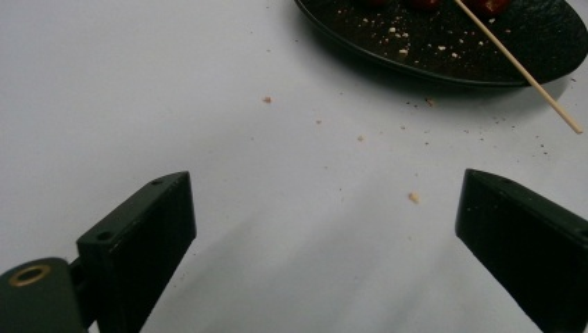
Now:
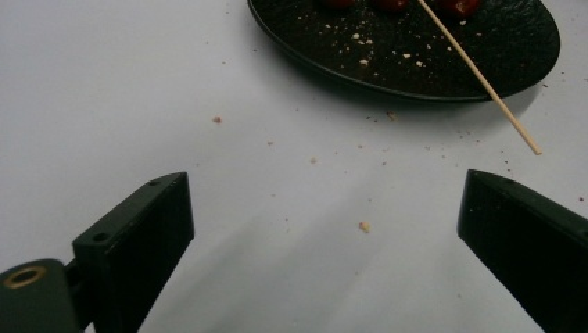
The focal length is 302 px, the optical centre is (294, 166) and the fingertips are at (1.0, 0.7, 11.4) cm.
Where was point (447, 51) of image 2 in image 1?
[479, 46]
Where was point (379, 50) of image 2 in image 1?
[415, 43]
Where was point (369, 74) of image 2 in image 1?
[410, 61]
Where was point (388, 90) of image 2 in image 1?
[429, 74]
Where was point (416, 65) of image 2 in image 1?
[452, 57]
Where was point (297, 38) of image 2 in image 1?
[339, 28]
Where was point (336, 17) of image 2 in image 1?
[372, 13]
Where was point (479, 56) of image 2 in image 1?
[510, 50]
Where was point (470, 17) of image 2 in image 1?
[498, 16]
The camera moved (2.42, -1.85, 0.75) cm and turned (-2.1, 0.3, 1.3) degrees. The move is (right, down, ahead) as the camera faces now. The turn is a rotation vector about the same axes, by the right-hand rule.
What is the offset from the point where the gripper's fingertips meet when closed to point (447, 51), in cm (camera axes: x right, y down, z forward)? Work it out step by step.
In image 1: (479, 46)
Lens distortion: small
Without the rotation = (479, 46) rotated by (2.1, -0.3, -1.3) degrees = (477, 29)
Shift in x = 477 - 447 = 30 px
Pixels from centre = 477 - 294 = 183 px
Depth = (focal length × move right - pixels from centre × move ahead) / shift = (302 × 2.42 - 183 × 0.75) / 30 = (730.84 - 137.25) / 30 = 593.59 / 30 = 19.8 cm
Right of the camera = (x - centre x) × depth / focal length = (447 - 294) × 19.8 / 302 = 10.0 cm
Down from the camera = (y - centre y) × depth / focal length = (51 - 166) × 19.8 / 302 = -7.5 cm
From the fingertips = (right, down, depth) - fingertips = (10.0, -7.5, 19.8) - (1.0, 0.7, 11.4) = (9.0, -8.2, 8.4) cm
Between the fingers? no
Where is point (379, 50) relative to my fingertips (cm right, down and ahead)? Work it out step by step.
In image 1: (415, 43)
Lens distortion: small
Without the rotation = (415, 43) rotated by (2.1, -0.3, -1.3) degrees = (412, 27)
Shift in x = 412 - 379 = 33 px
Pixels from centre = 412 - 294 = 118 px
Depth = (focal length × move right - pixels from centre × move ahead) / shift = (302 × 2.42 - 118 × 0.75) / 33 = (730.84 - 88.5) / 33 = 642.34 / 33 = 19.5 cm
Right of the camera = (x - centre x) × depth / focal length = (379 - 294) × 19.5 / 302 = 5.5 cm
Down from the camera = (y - centre y) × depth / focal length = (50 - 166) × 19.5 / 302 = -7.5 cm
From the fingertips = (right, down, depth) - fingertips = (5.5, -7.5, 19.5) - (1.0, 0.7, 11.4) = (4.5, -8.2, 8.1) cm
Between the fingers? no
